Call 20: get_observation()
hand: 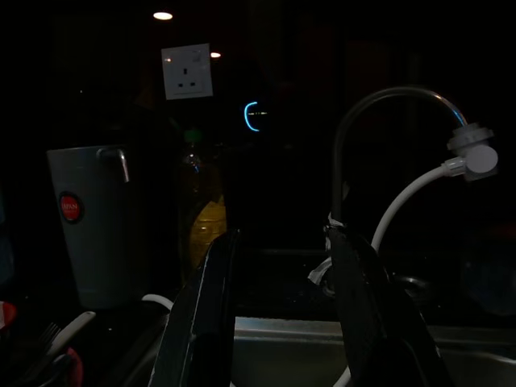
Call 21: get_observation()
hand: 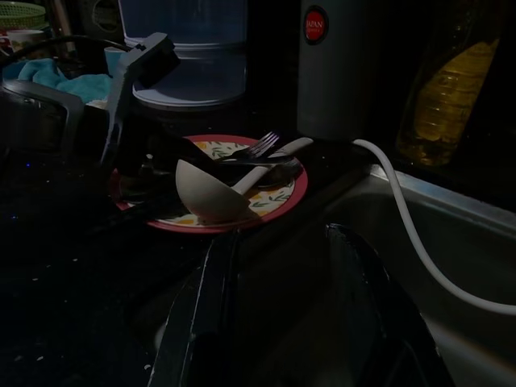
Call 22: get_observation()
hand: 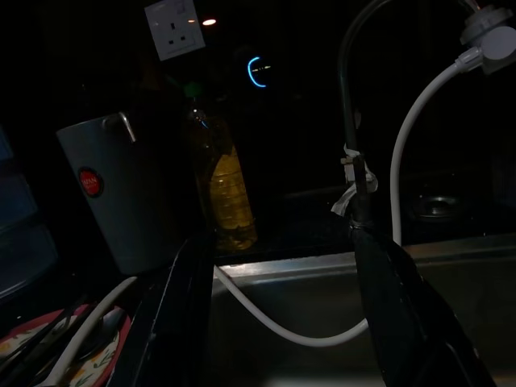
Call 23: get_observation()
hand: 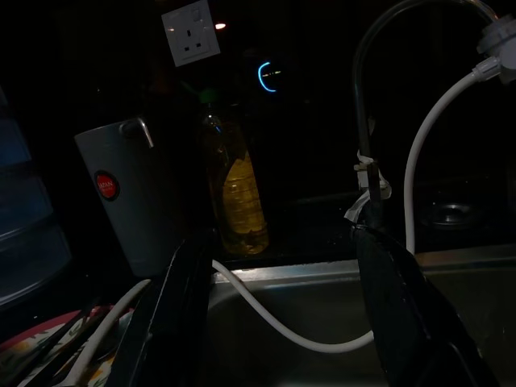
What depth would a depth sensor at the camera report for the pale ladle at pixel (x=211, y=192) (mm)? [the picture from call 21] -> 271
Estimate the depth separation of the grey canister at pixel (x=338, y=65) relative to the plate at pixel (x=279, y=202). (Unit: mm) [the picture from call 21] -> 110
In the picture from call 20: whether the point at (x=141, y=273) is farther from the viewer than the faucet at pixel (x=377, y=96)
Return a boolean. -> true
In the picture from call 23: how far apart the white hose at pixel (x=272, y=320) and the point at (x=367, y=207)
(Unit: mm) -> 200
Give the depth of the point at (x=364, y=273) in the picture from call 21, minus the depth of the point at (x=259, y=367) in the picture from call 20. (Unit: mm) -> -369
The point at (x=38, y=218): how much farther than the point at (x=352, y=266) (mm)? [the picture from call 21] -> 212
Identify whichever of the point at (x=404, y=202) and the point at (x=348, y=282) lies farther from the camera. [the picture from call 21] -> point at (x=404, y=202)
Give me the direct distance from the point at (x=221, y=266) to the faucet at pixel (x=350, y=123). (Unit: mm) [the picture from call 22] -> 282
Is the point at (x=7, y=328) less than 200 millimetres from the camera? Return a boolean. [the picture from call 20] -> false
